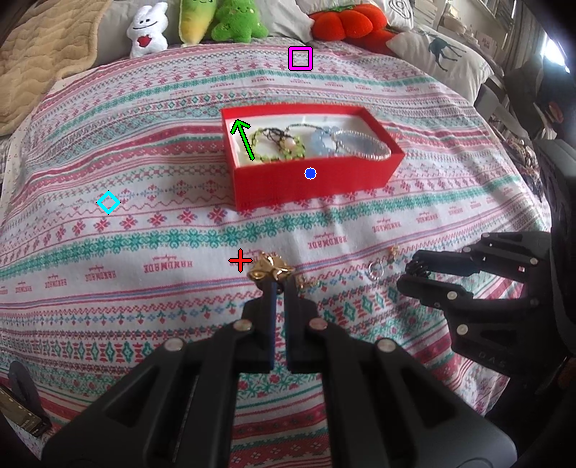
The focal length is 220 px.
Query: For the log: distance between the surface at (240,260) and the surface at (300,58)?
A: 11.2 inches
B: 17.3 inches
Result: B
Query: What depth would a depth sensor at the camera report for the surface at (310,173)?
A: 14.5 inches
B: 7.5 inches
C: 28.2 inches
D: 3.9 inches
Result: B
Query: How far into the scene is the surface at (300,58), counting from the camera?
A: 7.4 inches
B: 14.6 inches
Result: B
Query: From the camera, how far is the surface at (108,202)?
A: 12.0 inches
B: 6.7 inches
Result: B
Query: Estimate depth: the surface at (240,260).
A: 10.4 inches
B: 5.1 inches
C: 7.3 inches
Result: C
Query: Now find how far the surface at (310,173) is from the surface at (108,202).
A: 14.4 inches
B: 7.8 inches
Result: B
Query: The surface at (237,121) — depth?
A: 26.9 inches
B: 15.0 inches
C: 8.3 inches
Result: C
